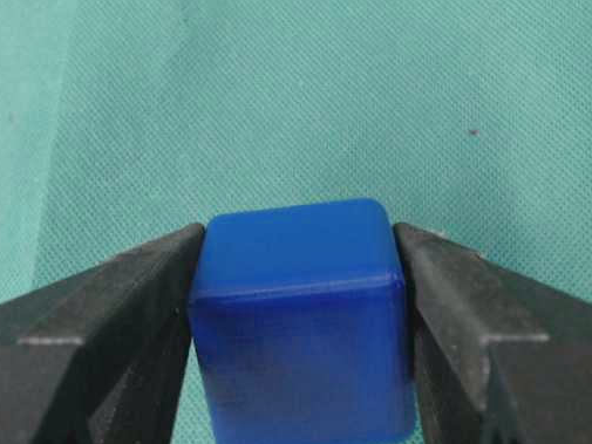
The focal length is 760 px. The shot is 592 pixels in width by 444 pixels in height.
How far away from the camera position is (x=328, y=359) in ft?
0.444

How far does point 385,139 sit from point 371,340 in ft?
0.286

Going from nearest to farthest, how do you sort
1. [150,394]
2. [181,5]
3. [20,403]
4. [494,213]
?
[20,403], [150,394], [494,213], [181,5]

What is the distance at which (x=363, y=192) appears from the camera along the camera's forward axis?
0.672 feet

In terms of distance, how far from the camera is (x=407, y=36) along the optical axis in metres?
0.216

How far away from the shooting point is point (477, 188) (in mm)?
202

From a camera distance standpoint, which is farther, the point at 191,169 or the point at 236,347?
the point at 191,169

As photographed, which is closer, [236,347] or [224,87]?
[236,347]

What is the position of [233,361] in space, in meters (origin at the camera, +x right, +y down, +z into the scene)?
(-0.011, 0.025, 0.137)

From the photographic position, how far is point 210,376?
0.139 meters

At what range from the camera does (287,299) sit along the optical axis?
131mm

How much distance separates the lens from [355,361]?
135mm

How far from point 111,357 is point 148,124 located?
12.6 centimetres

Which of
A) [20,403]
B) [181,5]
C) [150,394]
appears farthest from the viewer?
[181,5]

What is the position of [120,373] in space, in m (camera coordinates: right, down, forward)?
(-0.024, 0.021, 0.105)

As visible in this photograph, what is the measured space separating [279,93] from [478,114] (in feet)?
0.182

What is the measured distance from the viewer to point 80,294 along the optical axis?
0.108 m

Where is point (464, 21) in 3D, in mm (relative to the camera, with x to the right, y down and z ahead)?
(48, -57, 216)

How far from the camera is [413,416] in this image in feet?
0.464

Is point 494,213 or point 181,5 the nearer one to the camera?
point 494,213

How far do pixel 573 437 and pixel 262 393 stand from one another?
70 mm

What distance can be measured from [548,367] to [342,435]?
0.219ft
